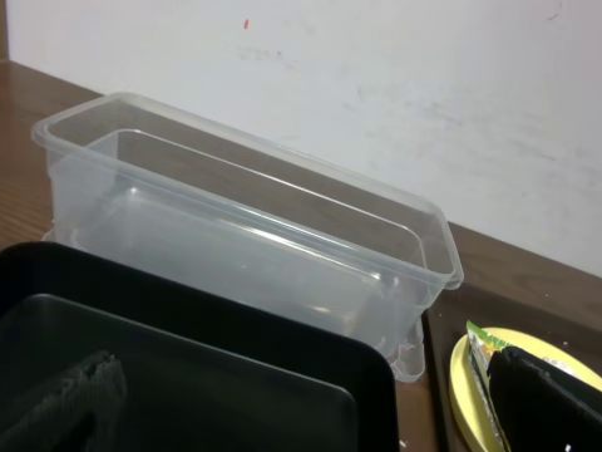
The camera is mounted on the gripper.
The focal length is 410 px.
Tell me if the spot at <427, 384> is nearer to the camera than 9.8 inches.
no
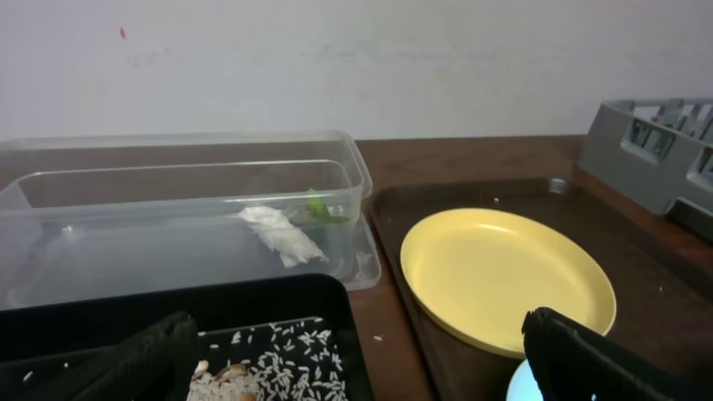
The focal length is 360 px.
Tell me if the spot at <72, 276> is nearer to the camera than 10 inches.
no
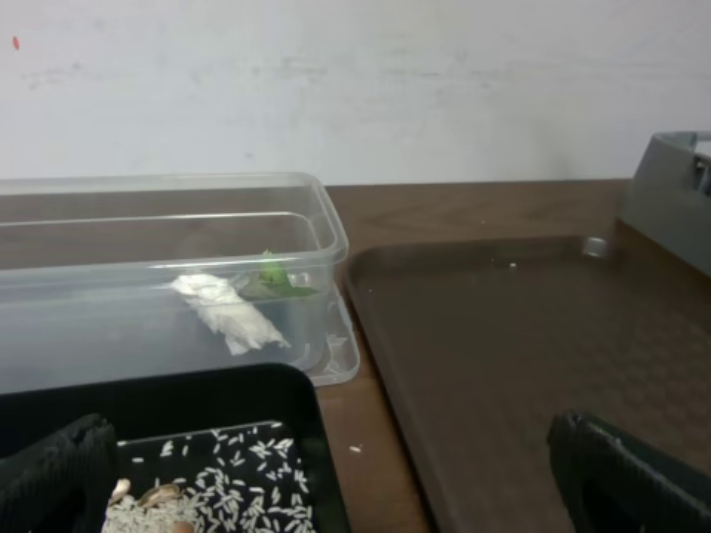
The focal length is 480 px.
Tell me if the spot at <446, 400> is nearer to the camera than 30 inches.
yes
